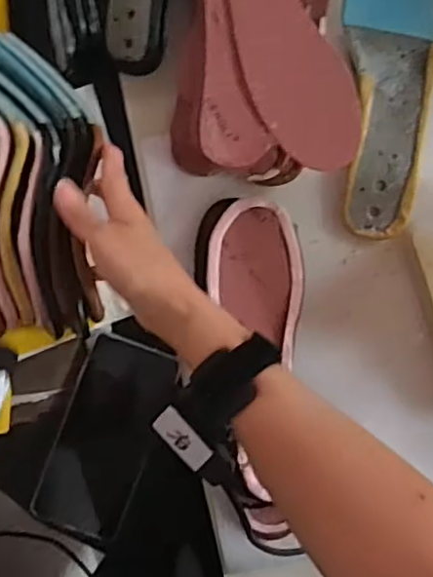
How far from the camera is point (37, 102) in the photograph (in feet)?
1.42

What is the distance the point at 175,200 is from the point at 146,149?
0.162 ft

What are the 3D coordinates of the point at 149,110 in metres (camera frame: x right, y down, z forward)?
(-0.056, -0.149, 0.506)

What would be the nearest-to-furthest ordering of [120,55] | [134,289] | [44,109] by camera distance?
[134,289], [44,109], [120,55]

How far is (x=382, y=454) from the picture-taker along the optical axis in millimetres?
339

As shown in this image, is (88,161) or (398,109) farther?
(398,109)

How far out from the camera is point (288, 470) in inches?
13.68

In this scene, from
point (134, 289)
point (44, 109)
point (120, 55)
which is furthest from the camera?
point (120, 55)

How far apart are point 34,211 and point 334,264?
0.800 feet

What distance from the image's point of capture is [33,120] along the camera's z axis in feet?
1.44

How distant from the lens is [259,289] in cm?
49.6

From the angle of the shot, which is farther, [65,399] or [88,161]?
[65,399]

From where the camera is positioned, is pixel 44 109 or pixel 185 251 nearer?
pixel 44 109

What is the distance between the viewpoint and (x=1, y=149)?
44.4 cm

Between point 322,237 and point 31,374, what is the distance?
26.6 cm

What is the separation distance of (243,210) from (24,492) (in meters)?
0.30

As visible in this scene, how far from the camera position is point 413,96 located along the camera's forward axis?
19.65 inches

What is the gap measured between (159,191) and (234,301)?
111 millimetres

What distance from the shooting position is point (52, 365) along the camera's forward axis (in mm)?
524

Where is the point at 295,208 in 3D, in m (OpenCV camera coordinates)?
(0.066, -0.068, 0.510)

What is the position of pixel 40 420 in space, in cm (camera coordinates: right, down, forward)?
(-14.7, 10.8, 53.6)

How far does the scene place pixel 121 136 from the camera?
1.689 ft

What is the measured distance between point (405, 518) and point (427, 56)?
0.37 metres
